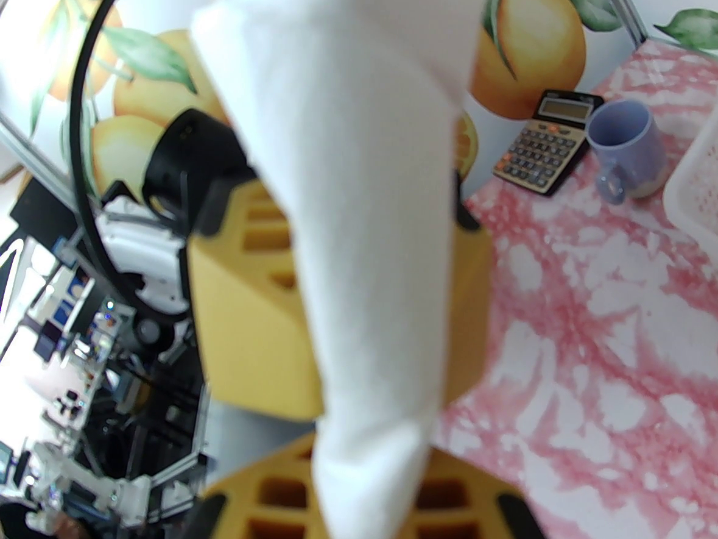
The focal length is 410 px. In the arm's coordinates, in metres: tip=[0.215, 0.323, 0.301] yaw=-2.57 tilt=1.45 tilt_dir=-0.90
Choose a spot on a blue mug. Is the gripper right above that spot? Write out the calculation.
Blue mug: at (631, 170)
Spot straight below the gripper: (375, 457)
Offset right in the image ≈ 0.187 m
Offset up in the image ≈ 0.303 m
Image right, in the arm's axes = (cos(yaw), sin(yaw)) = (cos(-2.57), sin(-2.57)) = (-0.841, -0.541)
Image up, in the arm's axes = (-sin(yaw), cos(yaw)) = (0.541, -0.841)
Move = offset right * image right + offset up * image up = 0.187 * (-0.841, -0.541) + 0.303 * (0.541, -0.841) = (0.007, -0.356) m
Goal = tip + move = (0.215, 0.323) + (0.007, -0.356) = (0.222, -0.033) m
Distance to move = sqrt(0.007^2 + (-0.356)^2) = 0.356 m
Lined up (within 0.02 m)? 0.356 >= 0.02, so no
